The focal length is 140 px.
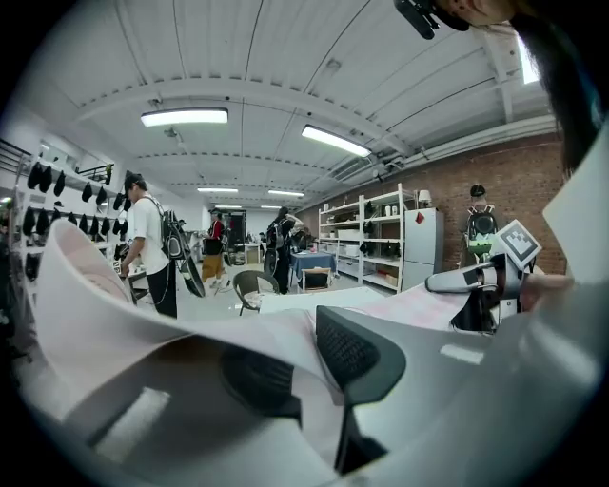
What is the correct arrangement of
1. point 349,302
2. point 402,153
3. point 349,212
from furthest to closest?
point 349,212, point 402,153, point 349,302

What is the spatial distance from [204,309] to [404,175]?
448.1 cm

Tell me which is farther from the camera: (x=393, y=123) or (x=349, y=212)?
(x=349, y=212)

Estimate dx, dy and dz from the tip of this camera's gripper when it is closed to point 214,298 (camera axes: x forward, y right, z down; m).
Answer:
(2.095, -1.632, 0.991)

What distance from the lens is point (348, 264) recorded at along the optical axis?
11.045ft

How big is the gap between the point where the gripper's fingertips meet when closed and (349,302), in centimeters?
70.5

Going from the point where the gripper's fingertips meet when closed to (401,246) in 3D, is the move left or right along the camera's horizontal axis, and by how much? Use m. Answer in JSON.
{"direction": "right", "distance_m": 1.575}

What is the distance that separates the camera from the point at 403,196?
228.7 cm

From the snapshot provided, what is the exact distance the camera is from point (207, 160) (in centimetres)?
254.0

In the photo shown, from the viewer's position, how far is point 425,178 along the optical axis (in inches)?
85.81

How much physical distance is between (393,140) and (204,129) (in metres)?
3.21

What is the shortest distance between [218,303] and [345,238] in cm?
305.6

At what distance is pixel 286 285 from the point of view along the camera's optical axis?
7.773 feet

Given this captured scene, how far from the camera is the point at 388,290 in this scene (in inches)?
99.81

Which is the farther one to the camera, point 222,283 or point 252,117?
point 222,283

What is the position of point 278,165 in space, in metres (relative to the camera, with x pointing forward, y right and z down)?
(3.148, -0.654, -1.740)

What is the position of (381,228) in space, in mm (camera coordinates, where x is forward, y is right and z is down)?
(3189, 1780, -258)

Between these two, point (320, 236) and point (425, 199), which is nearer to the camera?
point (425, 199)

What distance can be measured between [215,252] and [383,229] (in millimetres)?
3628

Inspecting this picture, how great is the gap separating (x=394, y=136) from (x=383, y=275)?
9.268 ft

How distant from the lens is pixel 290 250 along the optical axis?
247.1 cm

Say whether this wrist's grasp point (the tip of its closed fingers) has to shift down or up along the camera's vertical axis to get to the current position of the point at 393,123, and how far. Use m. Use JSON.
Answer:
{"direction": "up", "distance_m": 1.888}

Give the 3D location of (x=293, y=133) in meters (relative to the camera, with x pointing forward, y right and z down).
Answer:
(2.158, -0.216, -1.837)

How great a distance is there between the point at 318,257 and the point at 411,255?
1.52 metres

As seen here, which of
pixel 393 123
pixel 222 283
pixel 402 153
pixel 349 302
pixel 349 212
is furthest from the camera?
pixel 349 212

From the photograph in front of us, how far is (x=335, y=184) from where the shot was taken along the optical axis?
445.3 centimetres

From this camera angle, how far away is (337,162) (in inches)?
124.27
